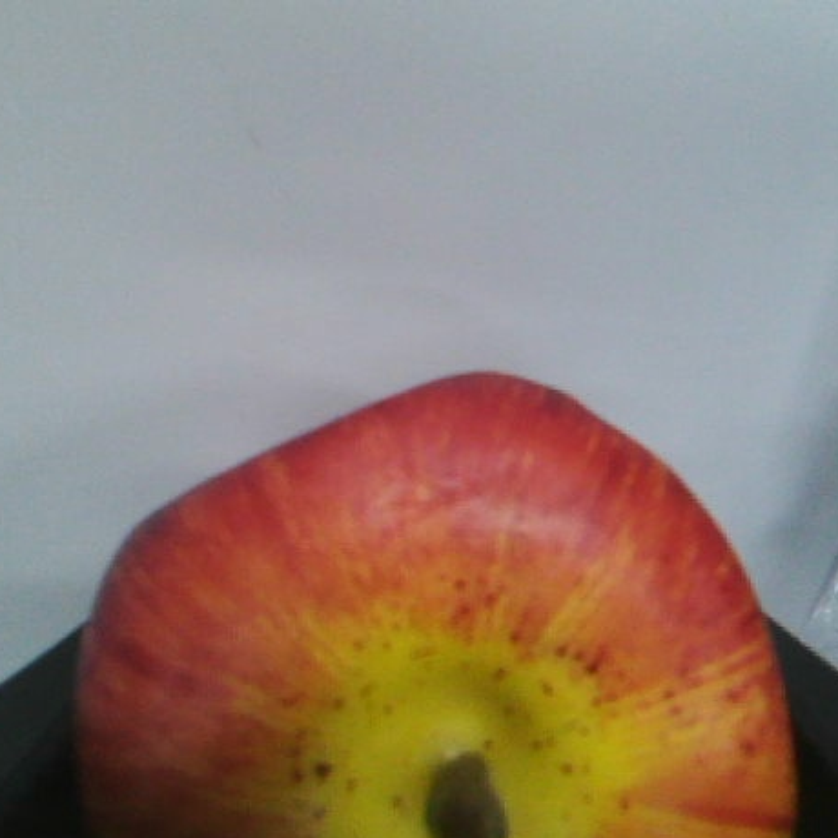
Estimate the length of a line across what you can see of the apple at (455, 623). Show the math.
Actual size ≈ 6.0 cm
Edges: (90, 623), (760, 623)
Apparent size = 760 − 90 = 670 px
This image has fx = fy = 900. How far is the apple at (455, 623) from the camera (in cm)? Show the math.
Distance from the camera = focal length × actual size ÷ apparent size = 900 × 6.0 ÷ 670 = 8.1 cm
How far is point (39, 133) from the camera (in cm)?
11.6
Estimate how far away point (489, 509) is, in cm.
7.9
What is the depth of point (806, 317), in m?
0.142
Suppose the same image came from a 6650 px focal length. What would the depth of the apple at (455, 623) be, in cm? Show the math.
Distance from the camera = focal length × actual size ÷ apparent size = 6650 × 6.0 ÷ 670 = 59.6 cm
